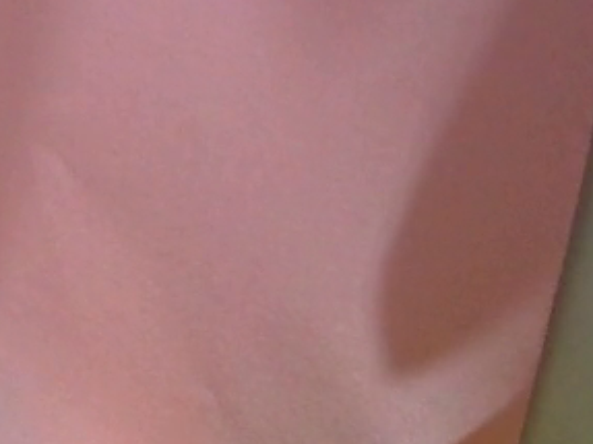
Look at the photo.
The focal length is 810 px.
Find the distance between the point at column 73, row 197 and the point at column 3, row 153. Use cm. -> Roughly 1.1 centimetres.
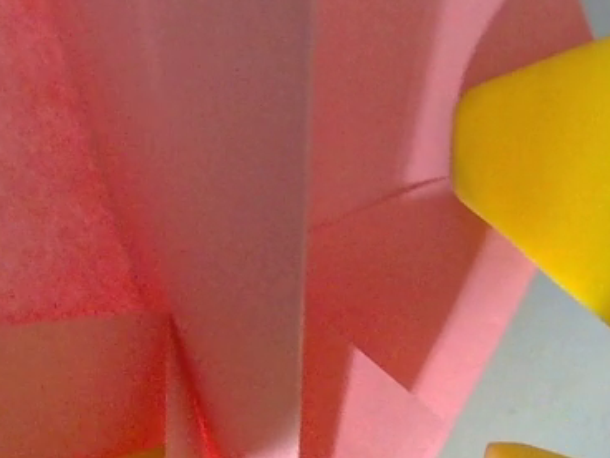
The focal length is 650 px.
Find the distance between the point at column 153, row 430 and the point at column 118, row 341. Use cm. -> Roughly 1.4 centimetres.
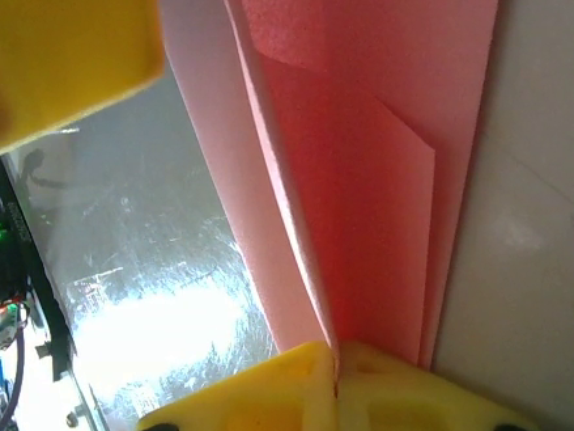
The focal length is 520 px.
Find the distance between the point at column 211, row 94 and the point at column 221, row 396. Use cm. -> Roughly 6.9 centimetres.
